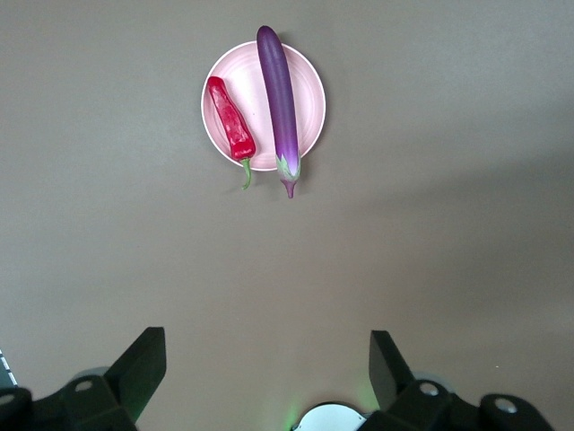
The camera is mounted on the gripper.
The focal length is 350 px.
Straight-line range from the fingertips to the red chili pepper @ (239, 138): 43.2 cm.
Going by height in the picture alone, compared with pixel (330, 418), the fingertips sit higher.
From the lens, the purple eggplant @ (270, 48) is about 48.9 cm away.
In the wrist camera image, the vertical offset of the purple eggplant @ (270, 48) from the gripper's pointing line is 27.3 cm up.
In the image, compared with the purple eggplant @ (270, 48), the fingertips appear lower.
